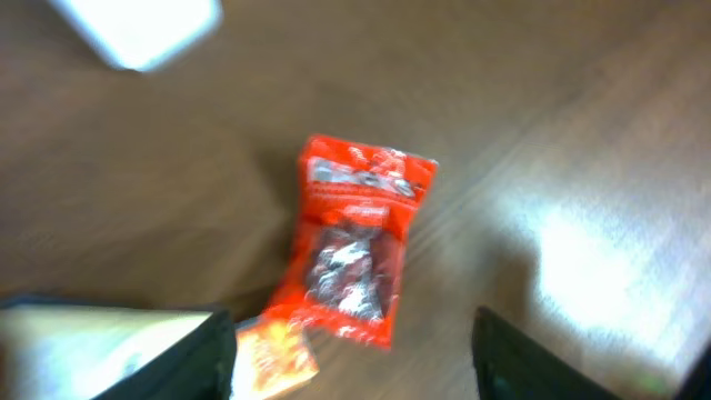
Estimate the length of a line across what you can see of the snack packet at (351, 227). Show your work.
Physical size ≈ 14.8 cm
Edges: (325, 327), (372, 147)
Size in pixels = √((372 − 325)² + (327 − 147)²) = 186 px
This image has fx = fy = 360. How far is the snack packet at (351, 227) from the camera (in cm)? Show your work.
Depth = focal length × physical size / size in pixels = 360 × 14.8 / 186 = 28.6 cm
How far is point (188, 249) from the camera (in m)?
0.294
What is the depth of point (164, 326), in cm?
23.5
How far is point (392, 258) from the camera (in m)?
0.294
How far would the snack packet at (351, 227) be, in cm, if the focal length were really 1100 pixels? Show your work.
Depth = focal length × physical size / size in pixels = 1100 × 14.8 / 186 = 87.5 cm
